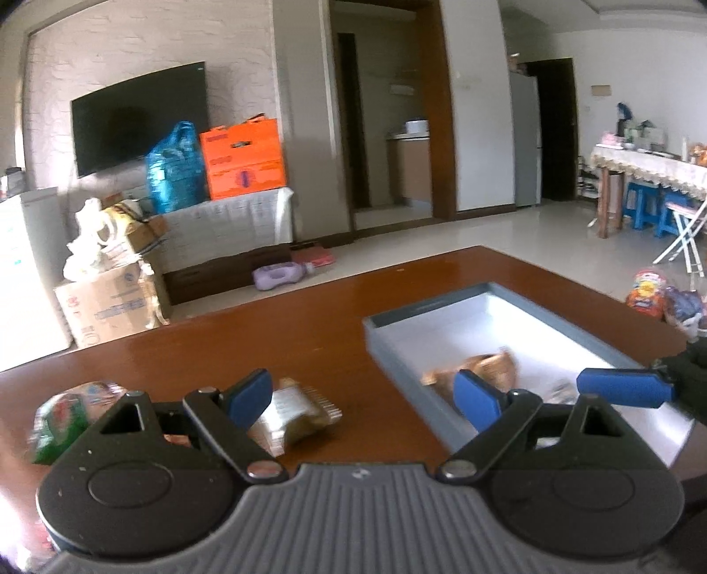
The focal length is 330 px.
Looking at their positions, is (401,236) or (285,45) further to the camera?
(401,236)

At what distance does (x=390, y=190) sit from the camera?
413.5 cm

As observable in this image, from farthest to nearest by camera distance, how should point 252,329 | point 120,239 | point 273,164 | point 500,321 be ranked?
point 273,164 → point 120,239 → point 252,329 → point 500,321

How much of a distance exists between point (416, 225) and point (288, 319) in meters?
2.656

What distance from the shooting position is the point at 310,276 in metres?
1.990

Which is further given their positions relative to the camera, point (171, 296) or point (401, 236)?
point (401, 236)

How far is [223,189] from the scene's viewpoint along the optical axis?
173.9 centimetres

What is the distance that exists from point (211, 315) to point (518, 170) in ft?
12.202

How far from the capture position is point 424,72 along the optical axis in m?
2.657

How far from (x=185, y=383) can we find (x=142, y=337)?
0.179 m

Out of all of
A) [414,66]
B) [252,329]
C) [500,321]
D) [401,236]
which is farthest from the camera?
[414,66]

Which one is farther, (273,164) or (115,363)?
(273,164)

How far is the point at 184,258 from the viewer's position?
173.7 cm

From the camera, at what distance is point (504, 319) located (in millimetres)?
385

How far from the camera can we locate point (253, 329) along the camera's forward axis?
0.449m

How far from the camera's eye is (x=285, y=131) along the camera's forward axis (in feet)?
7.028

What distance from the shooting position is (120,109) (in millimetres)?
1517

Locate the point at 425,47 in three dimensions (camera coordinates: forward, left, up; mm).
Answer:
(2502, -646, 2369)

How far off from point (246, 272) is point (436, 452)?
1.881m

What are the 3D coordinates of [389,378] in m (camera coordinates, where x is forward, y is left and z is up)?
(0.333, -0.031, -0.091)

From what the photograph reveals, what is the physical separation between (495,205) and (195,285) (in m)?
2.968

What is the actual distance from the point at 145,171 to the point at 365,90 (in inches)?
112.56

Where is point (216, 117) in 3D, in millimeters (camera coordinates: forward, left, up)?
(1929, 1005, 1223)
